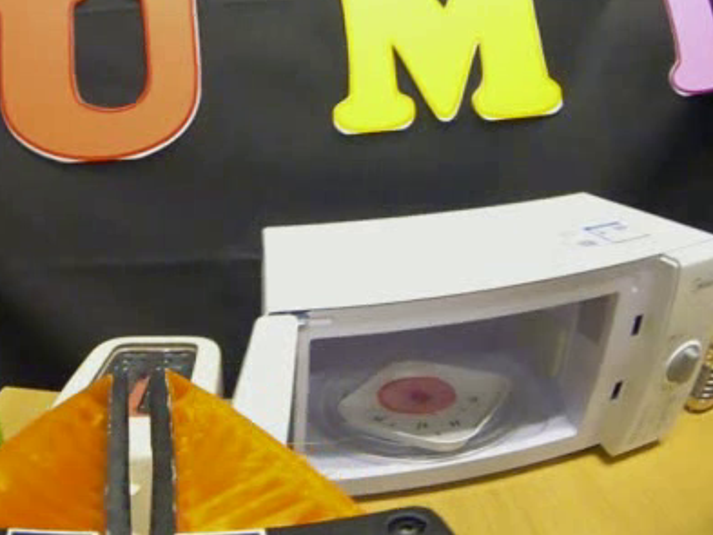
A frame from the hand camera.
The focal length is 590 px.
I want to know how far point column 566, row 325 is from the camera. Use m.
0.542
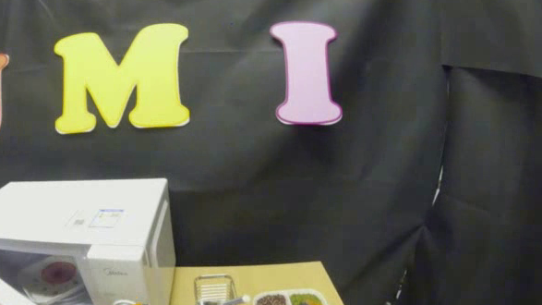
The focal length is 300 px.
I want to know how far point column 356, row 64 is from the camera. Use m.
0.753
